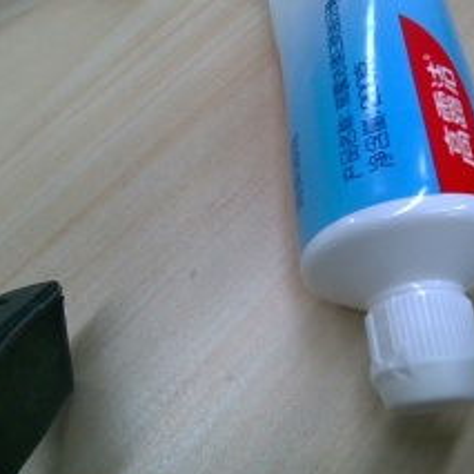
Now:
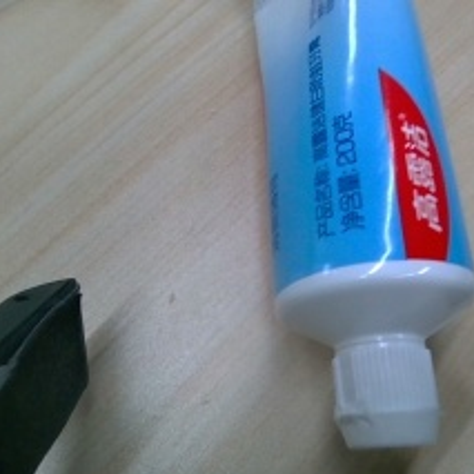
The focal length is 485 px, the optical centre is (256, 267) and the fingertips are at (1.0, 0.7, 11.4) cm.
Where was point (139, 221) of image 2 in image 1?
[158, 199]
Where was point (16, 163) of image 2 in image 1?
[37, 150]
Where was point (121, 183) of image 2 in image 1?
[140, 164]
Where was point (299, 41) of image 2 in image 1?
[315, 4]
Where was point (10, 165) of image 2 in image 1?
[30, 152]
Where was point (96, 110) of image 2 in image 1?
[115, 97]
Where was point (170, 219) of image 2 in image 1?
[190, 196]
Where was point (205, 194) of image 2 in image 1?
[226, 171]
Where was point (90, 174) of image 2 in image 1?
[109, 157]
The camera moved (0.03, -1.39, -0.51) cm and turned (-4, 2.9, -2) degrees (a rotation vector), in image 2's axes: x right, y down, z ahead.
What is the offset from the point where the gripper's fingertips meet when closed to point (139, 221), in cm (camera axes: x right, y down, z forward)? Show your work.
Same point in image 1: (158, 199)
Lens distortion: small
Without the rotation = (158, 199) rotated by (4, -2.9, 2) degrees = (134, 159)
Parallax in y = 159 - 221 = -62 px
Pixels from centre = 159 - 267 = -108 px
Depth = (focal length * move down - pixels from centre * move ahead) / parallax = (485 * (-1.39) - (-108) * (-0.51)) / (-62) = (-674.15 - 55.08) / (-62) = -729.23 / (-62) = 11.8 cm
Right of the camera = (x - centre x) * depth / focal length = (139 - 256) * 11.8 / 485 = -2.8 cm
Down from the camera = (y - centre y) * depth / focal length = (221 - 267) * 11.8 / 485 = -1.1 cm
From the fingertips = (right, down, depth) - fingertips = (-2.8, -1.1, 11.8) - (1.0, 0.7, 11.4) = (-3.8, -1.8, 0.4) cm
Would the fingertips close on that exact spot? maybe
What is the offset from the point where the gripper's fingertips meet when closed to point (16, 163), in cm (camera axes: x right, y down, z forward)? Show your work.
Same point in image 1: (37, 150)
Lens distortion: small
Without the rotation = (37, 150) rotated by (4, -2.9, 2) degrees = (7, 102)
Parallax in y = 102 - 163 = -61 px
Pixels from centre = 102 - 267 = -165 px
Depth = (focal length * move down - pixels from centre * move ahead) / parallax = (485 * (-1.39) - (-165) * (-0.51)) / (-61) = (-674.15 - 84.15) / (-61) = -758.3 / (-61) = 12.4 cm
Right of the camera = (x - centre x) * depth / focal length = (16 - 256) * 12.4 / 485 = -6.1 cm
Down from the camera = (y - centre y) * depth / focal length = (163 - 267) * 12.4 / 485 = -2.7 cm
From the fingertips = (right, down, depth) - fingertips = (-6.1, -2.7, 12.4) - (1.0, 0.7, 11.4) = (-7.1, -3.4, 1.0) cm
Would the fingertips close on that exact spot? no
